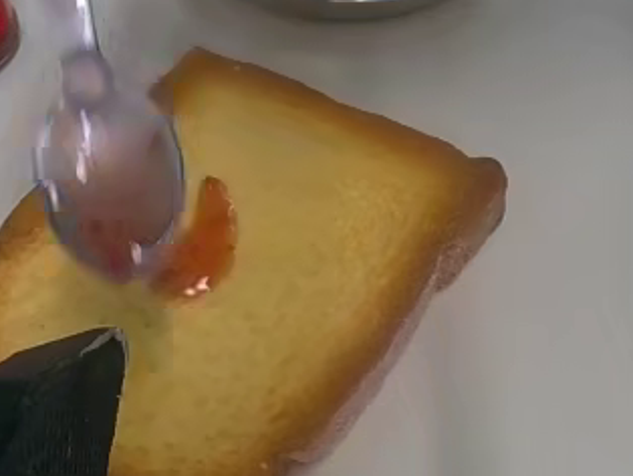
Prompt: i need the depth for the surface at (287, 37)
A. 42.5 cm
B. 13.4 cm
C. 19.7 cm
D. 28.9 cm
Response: D.

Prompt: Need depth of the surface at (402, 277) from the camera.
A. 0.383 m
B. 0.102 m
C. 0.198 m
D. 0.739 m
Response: C.

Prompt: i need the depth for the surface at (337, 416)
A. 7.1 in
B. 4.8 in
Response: A.

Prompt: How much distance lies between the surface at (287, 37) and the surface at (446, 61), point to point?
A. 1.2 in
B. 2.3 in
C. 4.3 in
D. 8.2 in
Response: B.

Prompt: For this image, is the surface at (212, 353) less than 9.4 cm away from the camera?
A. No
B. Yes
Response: A.

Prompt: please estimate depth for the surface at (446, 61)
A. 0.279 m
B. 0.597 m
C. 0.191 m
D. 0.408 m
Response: A.

